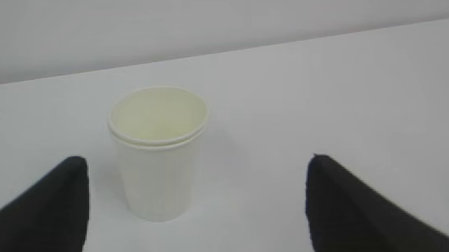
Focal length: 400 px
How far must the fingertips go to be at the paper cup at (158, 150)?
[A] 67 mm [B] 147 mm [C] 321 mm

[B] 147 mm

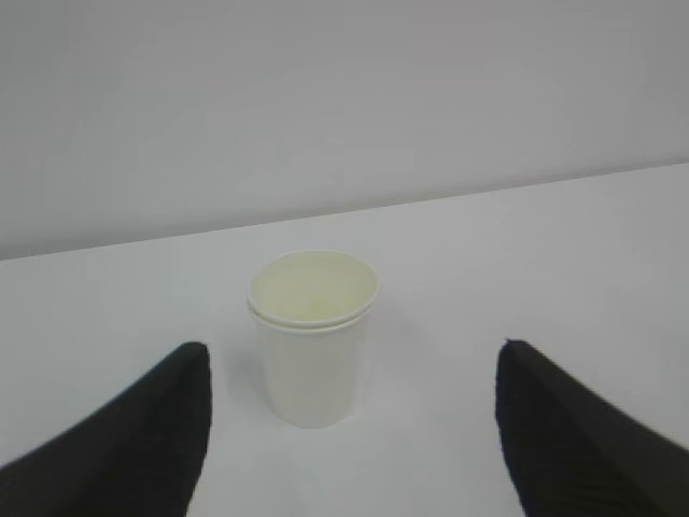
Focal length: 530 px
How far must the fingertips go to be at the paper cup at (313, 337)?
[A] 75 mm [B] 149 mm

[B] 149 mm

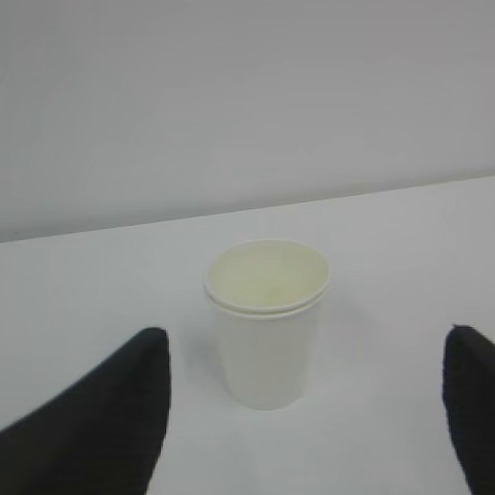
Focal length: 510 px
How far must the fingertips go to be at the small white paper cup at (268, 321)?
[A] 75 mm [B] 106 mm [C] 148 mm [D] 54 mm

[C] 148 mm

